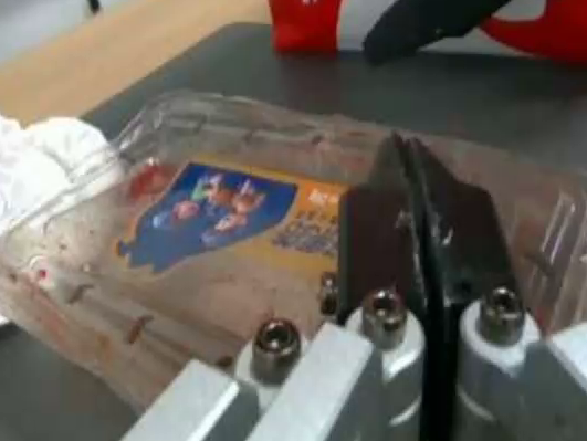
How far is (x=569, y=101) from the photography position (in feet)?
0.83

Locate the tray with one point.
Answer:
[271,220]

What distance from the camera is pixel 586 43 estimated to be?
0.25 meters

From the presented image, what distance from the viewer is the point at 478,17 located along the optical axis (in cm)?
17.8

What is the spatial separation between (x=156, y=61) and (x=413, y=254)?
40.7 cm

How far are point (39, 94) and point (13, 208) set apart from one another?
24.4cm

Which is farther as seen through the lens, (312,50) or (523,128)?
(312,50)

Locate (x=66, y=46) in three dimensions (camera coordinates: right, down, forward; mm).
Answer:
(-236, -138, 586)

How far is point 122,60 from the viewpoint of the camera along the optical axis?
494 millimetres

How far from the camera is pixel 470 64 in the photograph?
0.31 meters

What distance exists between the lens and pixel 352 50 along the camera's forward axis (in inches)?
14.60

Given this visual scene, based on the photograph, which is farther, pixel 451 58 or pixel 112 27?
pixel 112 27

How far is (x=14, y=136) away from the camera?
277mm

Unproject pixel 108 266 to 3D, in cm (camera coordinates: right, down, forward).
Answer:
(-6.4, 1.2, 19.7)

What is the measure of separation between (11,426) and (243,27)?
331mm

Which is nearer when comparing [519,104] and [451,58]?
[519,104]

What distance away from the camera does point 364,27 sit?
33.0 cm

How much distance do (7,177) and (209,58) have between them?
0.20 meters
